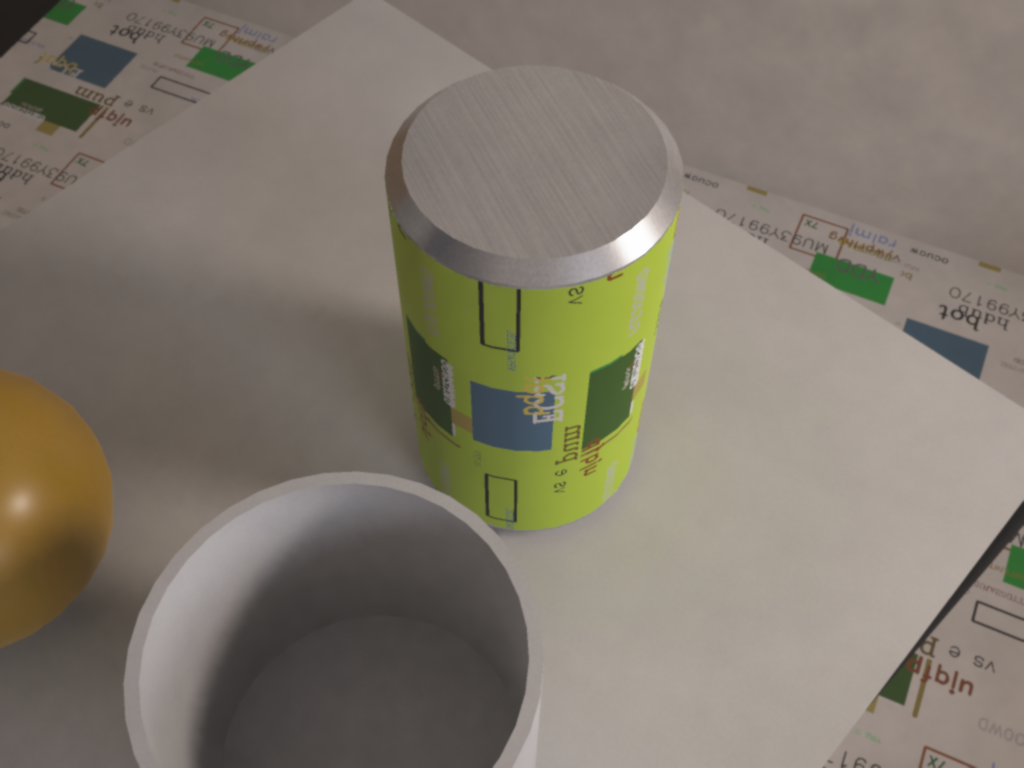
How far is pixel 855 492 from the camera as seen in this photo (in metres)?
0.34

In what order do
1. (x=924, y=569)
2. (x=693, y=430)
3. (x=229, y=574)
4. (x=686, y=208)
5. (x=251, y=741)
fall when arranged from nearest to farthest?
(x=229, y=574) → (x=251, y=741) → (x=924, y=569) → (x=693, y=430) → (x=686, y=208)

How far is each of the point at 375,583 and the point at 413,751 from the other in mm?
44

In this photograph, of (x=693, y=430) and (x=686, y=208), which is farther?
(x=686, y=208)

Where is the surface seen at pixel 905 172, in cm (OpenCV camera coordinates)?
(34.7, -18.6, 100.3)

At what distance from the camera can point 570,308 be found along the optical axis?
0.24 m

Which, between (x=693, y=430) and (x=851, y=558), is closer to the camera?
(x=851, y=558)

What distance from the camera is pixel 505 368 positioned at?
259 mm

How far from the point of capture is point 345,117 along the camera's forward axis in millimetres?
427

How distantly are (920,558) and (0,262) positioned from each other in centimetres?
31.2

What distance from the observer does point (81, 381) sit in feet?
1.19

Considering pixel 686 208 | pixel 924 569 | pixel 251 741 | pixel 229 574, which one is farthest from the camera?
pixel 686 208

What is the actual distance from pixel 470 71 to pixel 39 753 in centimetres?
28.2

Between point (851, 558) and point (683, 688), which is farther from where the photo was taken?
point (851, 558)

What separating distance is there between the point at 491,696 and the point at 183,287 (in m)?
0.17

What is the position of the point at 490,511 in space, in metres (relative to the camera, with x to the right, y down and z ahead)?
(-0.006, 0.036, 0.322)

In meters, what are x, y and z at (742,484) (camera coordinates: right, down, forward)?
(0.069, 0.030, 0.342)

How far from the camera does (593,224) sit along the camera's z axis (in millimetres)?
237

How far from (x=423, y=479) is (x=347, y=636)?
0.178ft

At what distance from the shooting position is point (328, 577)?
0.29m

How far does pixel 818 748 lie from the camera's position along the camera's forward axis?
29.9 centimetres

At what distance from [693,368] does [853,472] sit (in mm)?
59

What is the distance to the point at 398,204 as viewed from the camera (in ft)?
0.80
